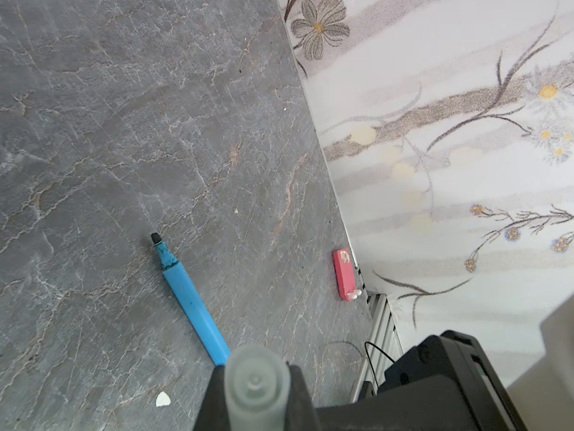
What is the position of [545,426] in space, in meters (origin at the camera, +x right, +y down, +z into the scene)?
(0.088, 0.068, 0.122)

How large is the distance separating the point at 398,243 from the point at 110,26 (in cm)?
58.6

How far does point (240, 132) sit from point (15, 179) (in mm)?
226

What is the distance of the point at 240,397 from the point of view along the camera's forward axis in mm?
75

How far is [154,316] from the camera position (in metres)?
0.217

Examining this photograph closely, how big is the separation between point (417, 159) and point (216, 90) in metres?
0.406

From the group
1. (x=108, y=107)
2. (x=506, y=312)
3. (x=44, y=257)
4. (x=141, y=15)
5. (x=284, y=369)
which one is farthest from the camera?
(x=506, y=312)

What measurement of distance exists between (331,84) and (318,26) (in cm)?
9.9

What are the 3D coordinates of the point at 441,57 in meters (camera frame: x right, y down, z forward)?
(0.244, -0.238, 0.524)

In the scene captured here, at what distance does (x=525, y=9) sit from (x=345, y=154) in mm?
320

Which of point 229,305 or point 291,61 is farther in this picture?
point 291,61

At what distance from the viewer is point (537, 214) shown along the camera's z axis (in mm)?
549

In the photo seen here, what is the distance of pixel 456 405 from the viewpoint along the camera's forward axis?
127mm

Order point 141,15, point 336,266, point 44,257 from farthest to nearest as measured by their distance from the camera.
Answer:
point 336,266 > point 141,15 > point 44,257

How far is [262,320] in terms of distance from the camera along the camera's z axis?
1.078 ft

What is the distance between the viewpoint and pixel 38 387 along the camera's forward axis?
0.154m

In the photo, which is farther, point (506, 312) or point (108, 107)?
point (506, 312)

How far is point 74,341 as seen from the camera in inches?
6.76

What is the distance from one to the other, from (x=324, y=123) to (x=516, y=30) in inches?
12.15

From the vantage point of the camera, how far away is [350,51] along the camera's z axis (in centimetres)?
57.0

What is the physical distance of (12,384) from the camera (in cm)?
14.6

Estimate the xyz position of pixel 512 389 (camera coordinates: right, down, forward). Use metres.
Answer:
(0.088, 0.064, 0.138)

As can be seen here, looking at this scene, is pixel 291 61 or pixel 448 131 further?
pixel 448 131
